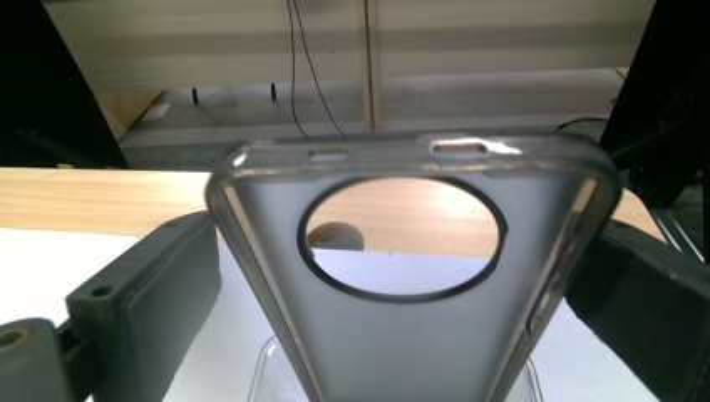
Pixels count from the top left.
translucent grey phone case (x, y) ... (409, 334)
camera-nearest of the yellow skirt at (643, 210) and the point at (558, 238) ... yellow skirt not visible
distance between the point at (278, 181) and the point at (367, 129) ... 152.2 cm
